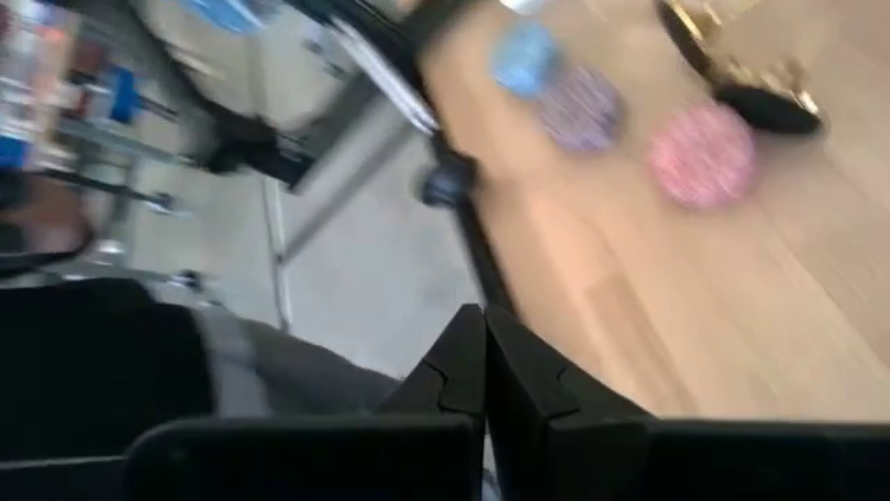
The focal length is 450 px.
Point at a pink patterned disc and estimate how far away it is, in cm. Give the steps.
Position in the image: (702, 150)
Opposite edges: (686, 112), (723, 204)
Size in pixels = √((723 - 686)² + (204 - 112)²) = 99 px
Real size ≈ 6.3 cm
Depth = focal length · real size / size in pixels = 450 · 6.3 / 99 = 28.6 cm
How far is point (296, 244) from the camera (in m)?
2.383
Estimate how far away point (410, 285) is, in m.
1.715
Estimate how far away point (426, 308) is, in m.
1.637
